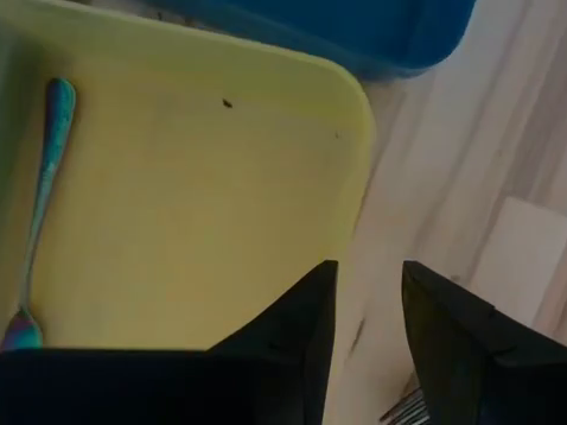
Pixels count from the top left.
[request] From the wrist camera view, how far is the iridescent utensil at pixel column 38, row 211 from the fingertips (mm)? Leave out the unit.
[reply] 194
